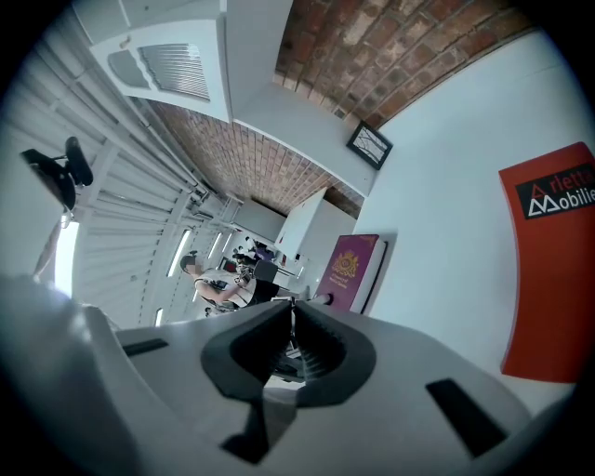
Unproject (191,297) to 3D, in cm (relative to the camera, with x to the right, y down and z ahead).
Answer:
(-343.5, 214.2, 387.3)

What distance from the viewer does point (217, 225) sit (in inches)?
161.73

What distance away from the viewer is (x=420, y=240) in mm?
224

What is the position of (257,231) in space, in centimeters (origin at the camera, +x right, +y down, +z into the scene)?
(-65.5, -3.9, 241.0)

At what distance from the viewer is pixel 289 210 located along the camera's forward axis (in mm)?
2227

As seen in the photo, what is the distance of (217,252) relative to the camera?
4096mm

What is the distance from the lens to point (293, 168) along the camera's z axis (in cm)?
105.4

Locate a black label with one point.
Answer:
(539,197)

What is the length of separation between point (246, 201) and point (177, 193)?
1.548 meters

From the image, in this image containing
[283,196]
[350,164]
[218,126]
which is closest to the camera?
[350,164]

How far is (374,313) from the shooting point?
0.815 feet

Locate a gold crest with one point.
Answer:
(351, 269)

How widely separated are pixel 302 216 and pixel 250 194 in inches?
55.64

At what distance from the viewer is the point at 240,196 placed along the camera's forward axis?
2.750 meters

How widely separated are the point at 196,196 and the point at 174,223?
0.745 metres

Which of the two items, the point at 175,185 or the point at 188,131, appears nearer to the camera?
the point at 188,131

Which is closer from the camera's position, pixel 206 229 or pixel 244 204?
pixel 244 204

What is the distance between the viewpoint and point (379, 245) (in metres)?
0.296

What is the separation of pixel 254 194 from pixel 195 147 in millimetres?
1121
